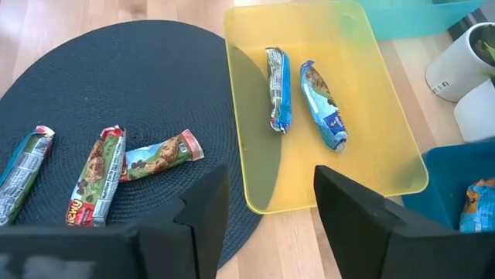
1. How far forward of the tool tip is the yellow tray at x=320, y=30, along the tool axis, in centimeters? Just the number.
29.9
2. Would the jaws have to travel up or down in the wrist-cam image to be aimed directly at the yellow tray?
up
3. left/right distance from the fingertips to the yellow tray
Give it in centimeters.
right by 9.3
